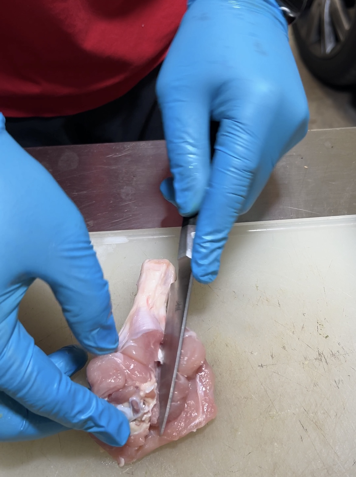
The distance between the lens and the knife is 13.0 in.
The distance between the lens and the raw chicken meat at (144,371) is 13.1 in.
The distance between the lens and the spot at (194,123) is 12.2 in.
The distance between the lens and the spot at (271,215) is 15.8 in.
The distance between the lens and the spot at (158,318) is 14.0 in.
